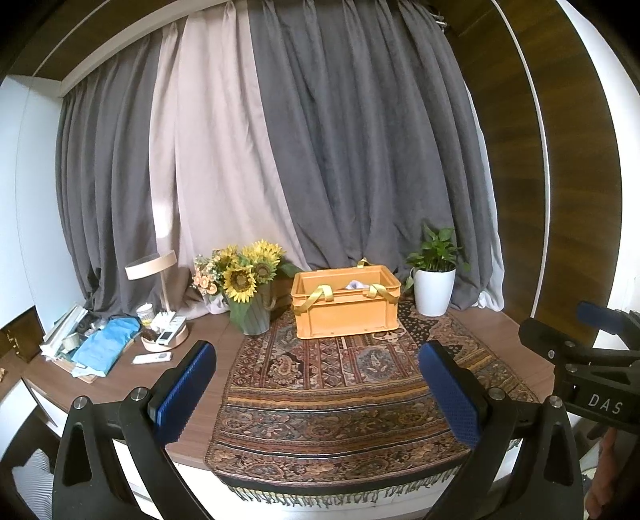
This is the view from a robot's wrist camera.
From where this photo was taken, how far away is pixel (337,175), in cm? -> 71.3 centimeters.
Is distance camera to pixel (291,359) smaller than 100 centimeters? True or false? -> True.
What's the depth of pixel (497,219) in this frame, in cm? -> 64.4 centimeters.
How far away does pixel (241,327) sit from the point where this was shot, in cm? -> 73.5 centimeters.
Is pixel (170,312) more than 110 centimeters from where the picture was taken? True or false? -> False.
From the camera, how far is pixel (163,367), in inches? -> 22.4 inches.
